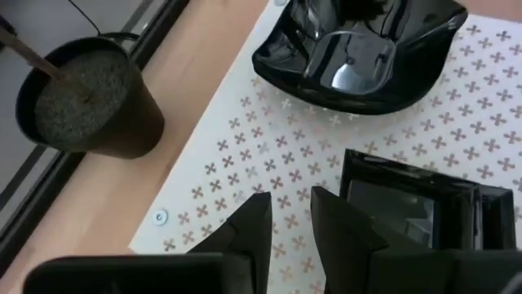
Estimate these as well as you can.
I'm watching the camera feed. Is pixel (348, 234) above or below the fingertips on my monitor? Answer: below
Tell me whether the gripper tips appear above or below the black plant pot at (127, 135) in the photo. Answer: below
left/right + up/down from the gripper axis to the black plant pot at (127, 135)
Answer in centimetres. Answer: 14.9 centimetres to the left / 2.3 centimetres down
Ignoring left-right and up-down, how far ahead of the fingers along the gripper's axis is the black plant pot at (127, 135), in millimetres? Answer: ~159 millimetres
